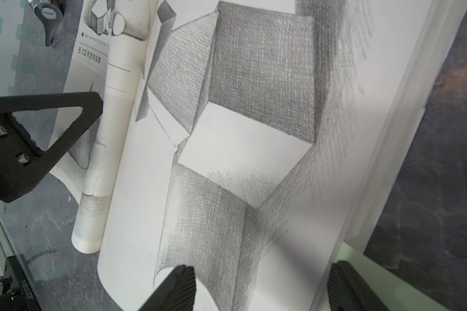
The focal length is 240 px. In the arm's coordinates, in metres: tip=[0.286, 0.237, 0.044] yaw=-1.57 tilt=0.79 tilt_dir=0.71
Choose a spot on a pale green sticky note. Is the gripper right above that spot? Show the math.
Pale green sticky note: at (407, 306)
Going straight down, the gripper lands at: (293, 263)
Offset right in the image ≈ 0.047 m
Offset up in the image ≈ -0.010 m
Image right, in the arm's axes = (cos(yaw), sin(yaw)) = (cos(-1.57), sin(-1.57)) = (0.001, -1.000)
Image up, in the arm's axes = (-sin(yaw), cos(yaw)) = (1.000, 0.001)
Move = offset right * image right + offset up * image up = 0.047 * (0.001, -1.000) + (-0.010) * (1.000, 0.001) = (-0.010, -0.047) m
Target = tip + move = (0.286, 0.237) + (-0.010, -0.047) = (0.276, 0.190) m
Distance to move = sqrt((-0.010)^2 + (-0.047)^2) = 0.048 m
Lined up (within 0.02 m)? 0.048 >= 0.02, so no
